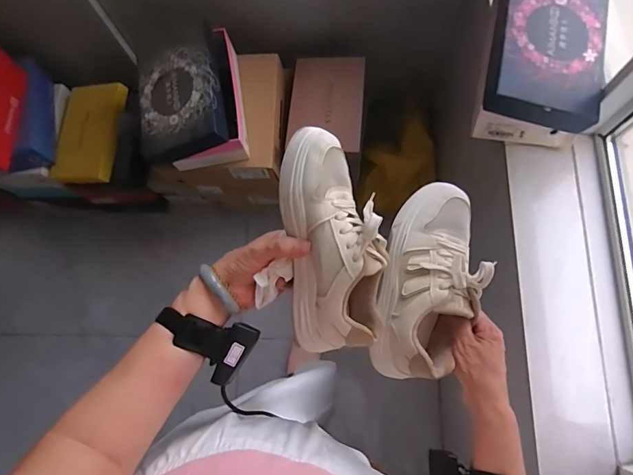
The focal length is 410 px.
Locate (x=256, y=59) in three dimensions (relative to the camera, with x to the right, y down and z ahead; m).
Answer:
(-0.150, -0.453, 1.060)

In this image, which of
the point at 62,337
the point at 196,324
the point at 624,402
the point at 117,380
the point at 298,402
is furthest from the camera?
the point at 62,337

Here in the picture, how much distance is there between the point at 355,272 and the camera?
0.423 m

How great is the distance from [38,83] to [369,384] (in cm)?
127.6

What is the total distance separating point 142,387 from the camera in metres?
0.409

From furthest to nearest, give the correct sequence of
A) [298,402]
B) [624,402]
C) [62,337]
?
1. [62,337]
2. [298,402]
3. [624,402]

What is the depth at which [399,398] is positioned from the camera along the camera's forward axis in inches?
48.77

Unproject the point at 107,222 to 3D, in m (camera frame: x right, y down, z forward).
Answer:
(-0.766, -0.054, 1.546)

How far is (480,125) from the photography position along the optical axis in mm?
735

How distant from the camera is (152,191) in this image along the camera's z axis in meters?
1.362

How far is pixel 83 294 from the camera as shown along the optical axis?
1.521 m

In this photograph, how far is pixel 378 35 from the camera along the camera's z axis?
1112 mm

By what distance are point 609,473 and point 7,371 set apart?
6.259 feet

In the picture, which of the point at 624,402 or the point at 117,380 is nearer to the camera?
the point at 117,380

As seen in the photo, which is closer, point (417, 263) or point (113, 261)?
point (417, 263)

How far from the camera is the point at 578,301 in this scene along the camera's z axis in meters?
0.678

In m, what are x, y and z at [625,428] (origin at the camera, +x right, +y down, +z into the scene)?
(0.488, 0.301, 0.624)

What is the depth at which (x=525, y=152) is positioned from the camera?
29.69 inches

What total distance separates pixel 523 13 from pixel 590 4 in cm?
12.6

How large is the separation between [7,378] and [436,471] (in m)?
1.801

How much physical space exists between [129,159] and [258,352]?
2.244ft

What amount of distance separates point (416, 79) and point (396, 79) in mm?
61

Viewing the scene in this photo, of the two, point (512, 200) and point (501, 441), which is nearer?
point (501, 441)
